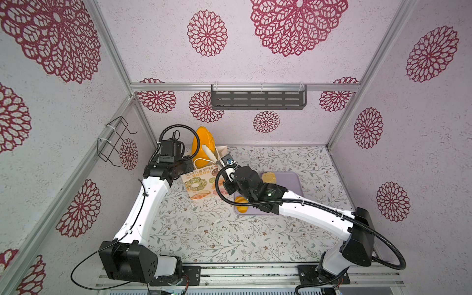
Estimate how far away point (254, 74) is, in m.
0.92
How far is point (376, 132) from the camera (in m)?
0.88
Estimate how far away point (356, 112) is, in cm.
102.1
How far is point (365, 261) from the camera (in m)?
0.45
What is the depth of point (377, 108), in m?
0.88
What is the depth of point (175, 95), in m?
1.00
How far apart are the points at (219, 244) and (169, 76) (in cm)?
85.3
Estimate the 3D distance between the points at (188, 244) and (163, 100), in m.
0.77
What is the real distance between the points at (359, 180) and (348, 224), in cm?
69.7
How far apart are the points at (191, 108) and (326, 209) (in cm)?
88.8
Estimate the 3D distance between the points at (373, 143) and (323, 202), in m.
0.38
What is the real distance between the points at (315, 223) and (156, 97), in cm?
98.0
